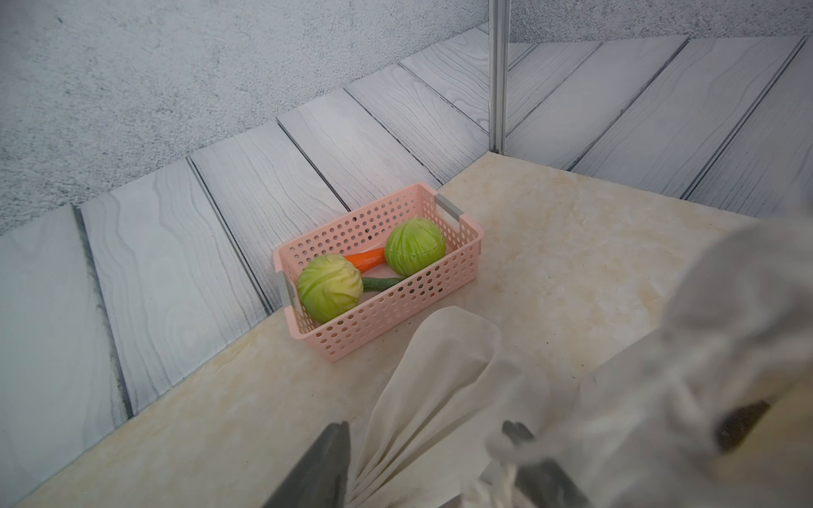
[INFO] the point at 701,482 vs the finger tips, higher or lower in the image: Lower
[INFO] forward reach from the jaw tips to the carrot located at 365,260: 37.9 cm
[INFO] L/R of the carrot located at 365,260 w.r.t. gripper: Left
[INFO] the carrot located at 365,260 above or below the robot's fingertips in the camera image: Above
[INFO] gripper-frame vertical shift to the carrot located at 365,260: Down by 12.0 cm
